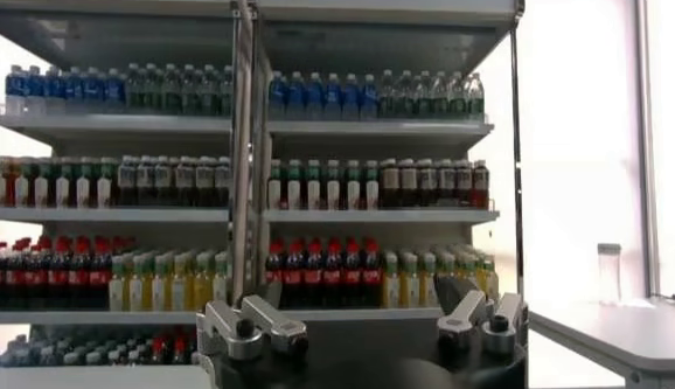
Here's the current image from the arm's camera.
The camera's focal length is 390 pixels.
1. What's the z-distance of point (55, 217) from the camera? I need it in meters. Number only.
1.396
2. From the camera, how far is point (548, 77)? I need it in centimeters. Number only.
208.3
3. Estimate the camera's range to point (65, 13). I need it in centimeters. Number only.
143.3
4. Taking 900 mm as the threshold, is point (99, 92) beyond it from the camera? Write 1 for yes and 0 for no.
1
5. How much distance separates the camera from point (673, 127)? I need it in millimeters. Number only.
2096
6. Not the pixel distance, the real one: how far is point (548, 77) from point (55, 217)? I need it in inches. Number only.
93.4
